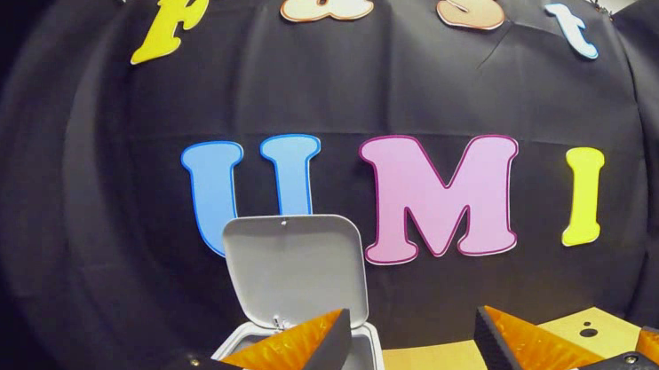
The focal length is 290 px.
Question: Depth estimate for the surface at (514, 0), please. I need it in cm.
Answer: 54.7

Question: Looking at this photo, what's the depth of the surface at (386, 109) in cm?
Answer: 59.2

Question: What's the as-the-crow-flies distance from the surface at (469, 189) to the surface at (631, 114) in cm?
Answer: 66.0

